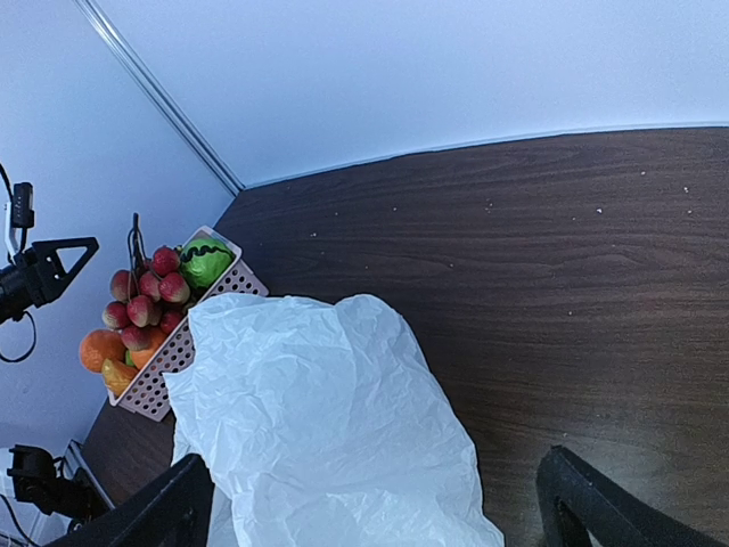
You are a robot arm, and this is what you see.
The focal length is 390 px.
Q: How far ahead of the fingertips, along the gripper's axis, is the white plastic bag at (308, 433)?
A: 82 millimeters
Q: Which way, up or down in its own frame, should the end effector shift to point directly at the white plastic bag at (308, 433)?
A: down
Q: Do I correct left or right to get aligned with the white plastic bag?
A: left
